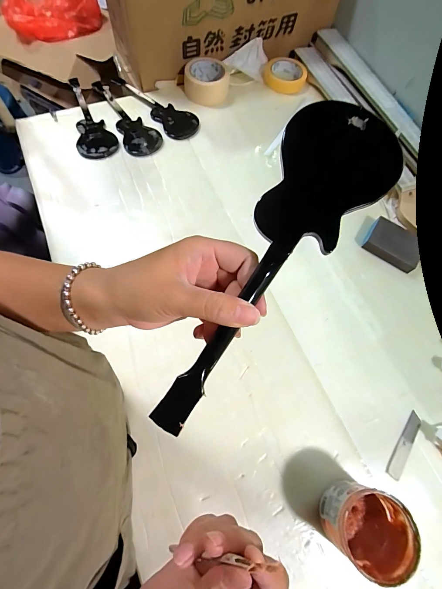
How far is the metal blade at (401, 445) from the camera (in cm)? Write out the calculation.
Opposite edges: (416, 413), (391, 477)
Physical size ≈ 10.3 cm
Apparent size = sqrt((416 - 391)^2 + (477 - 413)^2) = 69 px
Focal length ≈ 300 px
Depth = focal length * physical size / apparent size = 300 * 10.3 / 69 = 44.8 cm
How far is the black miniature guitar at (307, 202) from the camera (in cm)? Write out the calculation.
Opposite edges: (396, 134), (149, 418)
Physical size ≈ 24.9 cm
Apparent size = sqrt((396 - 149)^2 + (418 - 134)^2) = 376 px
Depth = focal length * physical size / apparent size = 300 * 24.9 / 376 = 19.9 cm
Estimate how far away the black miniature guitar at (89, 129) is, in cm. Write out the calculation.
Opposite edges: (69, 80), (117, 151)
Physical size ≈ 18.6 cm
Apparent size = sqrt((117 - 69)^2 + (151 - 80)^2) = 86 px
Depth = focal length * physical size / apparent size = 300 * 18.6 / 86 = 64.9 cm
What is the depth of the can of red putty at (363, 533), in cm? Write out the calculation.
Opposite edges: (330, 486), (415, 572)
Physical size ≈ 15.1 cm
Apparent size = sqrt((415 - 330)^2 + (572 - 486)^2) = 121 px
Depth = focal length * physical size / apparent size = 300 * 15.1 / 121 = 37.4 cm
